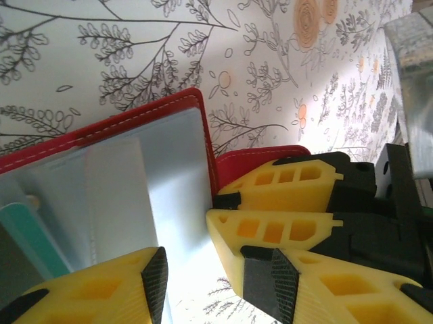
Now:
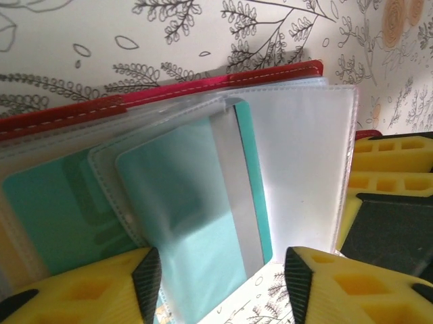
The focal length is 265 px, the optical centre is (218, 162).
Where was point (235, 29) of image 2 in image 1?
[103, 55]
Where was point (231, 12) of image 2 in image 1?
[94, 37]
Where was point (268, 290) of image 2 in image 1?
[203, 310]
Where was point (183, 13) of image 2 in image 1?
[20, 46]
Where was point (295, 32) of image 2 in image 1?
[187, 47]
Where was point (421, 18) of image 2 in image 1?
[337, 16]
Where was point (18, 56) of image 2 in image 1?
out of view
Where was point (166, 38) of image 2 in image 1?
[1, 77]
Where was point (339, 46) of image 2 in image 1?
[246, 54]
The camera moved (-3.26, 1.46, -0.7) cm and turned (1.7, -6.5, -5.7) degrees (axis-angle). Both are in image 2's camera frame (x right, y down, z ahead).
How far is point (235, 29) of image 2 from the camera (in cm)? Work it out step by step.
Match in image 1: (103, 55)
Lens distortion: small
Corrected for the turn = (103, 55) rotated by (-1.7, 6.5, 5.7) degrees = (148, 59)
Shift in x = 148 - 235 = -87 px
Pixels from centre = 148 - 218 = -70 px
Depth = (focal length * move right - pixels from centre * move ahead) / shift = (265 * (-3.26) - (-70) * (-0.7)) / (-87) = (-863.9 - 49) / (-87) = -912.9 / (-87) = 10.5 cm
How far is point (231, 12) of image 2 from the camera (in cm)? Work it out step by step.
Match in image 1: (94, 37)
Lens distortion: small
Corrected for the turn = (94, 37) rotated by (-1.7, 6.5, 5.7) degrees = (142, 42)
Shift in x = 142 - 231 = -89 px
Pixels from centre = 142 - 218 = -76 px
Depth = (focal length * move right - pixels from centre * move ahead) / shift = (265 * (-3.26) - (-76) * (-0.7)) / (-89) = (-863.9 - 53.2) / (-89) = -917.1 / (-89) = 10.3 cm
